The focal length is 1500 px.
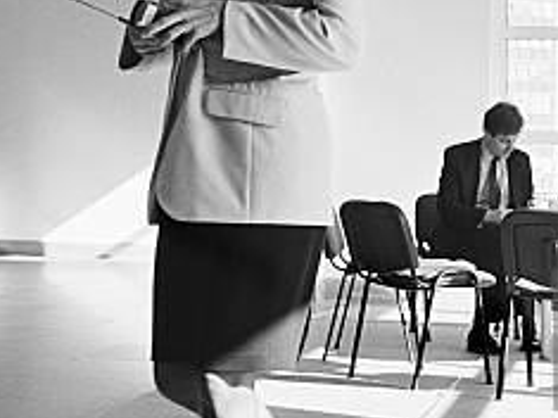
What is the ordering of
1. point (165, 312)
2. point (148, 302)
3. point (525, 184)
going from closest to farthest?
point (165, 312), point (525, 184), point (148, 302)

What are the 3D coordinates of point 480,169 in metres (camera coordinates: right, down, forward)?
(1.05, -0.20, 7.76)

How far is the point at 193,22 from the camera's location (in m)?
2.91

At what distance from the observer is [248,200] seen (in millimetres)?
2973

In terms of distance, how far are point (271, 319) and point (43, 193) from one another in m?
14.6

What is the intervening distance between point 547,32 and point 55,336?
15.7ft

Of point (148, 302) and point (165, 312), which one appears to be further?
point (148, 302)

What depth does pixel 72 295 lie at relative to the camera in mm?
12213

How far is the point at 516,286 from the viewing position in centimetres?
666

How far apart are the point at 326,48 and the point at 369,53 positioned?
867cm

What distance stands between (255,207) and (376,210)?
4264 mm

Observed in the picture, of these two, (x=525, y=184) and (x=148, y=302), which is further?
(x=148, y=302)

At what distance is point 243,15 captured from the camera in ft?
9.62

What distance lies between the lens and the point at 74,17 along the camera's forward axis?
56.0ft

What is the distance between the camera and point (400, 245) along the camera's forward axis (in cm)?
722

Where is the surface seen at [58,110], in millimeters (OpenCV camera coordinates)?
(-2485, -1118, 17282)

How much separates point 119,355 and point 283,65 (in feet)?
17.8

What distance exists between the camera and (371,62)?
11597mm

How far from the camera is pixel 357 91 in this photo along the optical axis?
38.3ft

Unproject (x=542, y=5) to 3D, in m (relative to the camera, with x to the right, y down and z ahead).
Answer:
(2.08, -1.61, 11.72)

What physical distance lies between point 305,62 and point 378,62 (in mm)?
8708

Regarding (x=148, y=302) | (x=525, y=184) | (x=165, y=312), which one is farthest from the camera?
(x=148, y=302)

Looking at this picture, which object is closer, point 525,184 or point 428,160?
point 525,184
